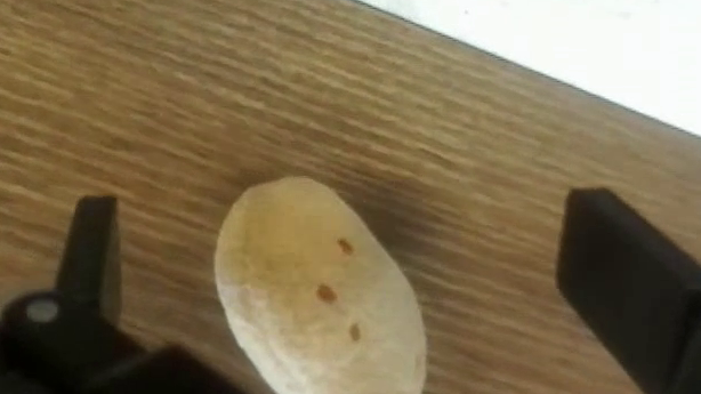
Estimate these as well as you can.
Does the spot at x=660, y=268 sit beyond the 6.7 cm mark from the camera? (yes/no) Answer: yes
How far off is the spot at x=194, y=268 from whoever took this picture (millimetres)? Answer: 197 mm
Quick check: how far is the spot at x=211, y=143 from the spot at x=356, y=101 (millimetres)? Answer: 35 mm
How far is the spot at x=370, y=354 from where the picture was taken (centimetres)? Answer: 19.0 cm
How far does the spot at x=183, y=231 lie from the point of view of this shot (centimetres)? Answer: 19.4 cm
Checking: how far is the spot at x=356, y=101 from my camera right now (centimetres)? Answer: 19.7 cm
